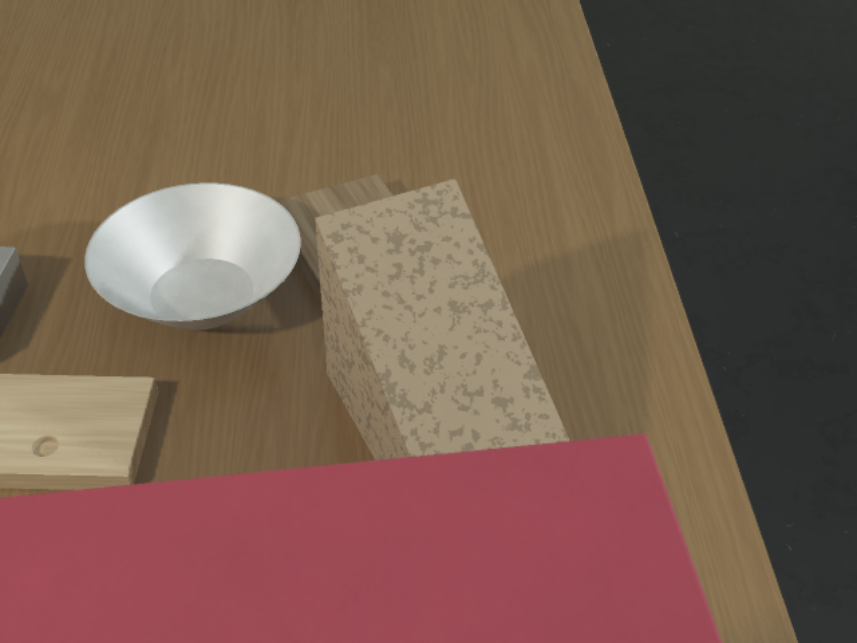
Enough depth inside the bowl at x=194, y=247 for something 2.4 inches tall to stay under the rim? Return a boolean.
False
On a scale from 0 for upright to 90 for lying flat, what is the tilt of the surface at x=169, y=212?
39°
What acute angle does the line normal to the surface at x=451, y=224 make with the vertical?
29°
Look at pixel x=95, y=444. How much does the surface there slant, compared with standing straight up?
90°
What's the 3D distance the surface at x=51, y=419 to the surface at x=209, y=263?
5.2 inches
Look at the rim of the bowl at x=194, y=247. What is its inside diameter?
4.2 inches
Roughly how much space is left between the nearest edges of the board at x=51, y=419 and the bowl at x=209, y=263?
1.1 inches
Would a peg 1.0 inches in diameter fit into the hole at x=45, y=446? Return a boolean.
False
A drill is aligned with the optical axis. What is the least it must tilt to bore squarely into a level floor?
46°
